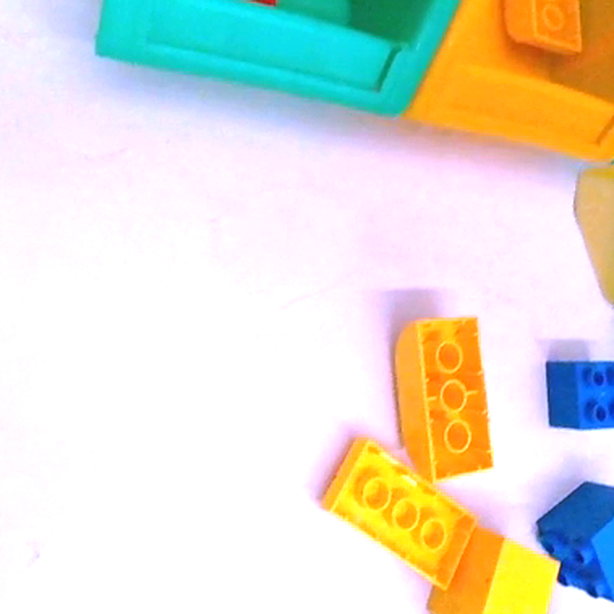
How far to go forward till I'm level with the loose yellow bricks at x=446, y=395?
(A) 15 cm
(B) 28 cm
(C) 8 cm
A
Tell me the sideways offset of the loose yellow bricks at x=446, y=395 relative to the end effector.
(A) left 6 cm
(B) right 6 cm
B
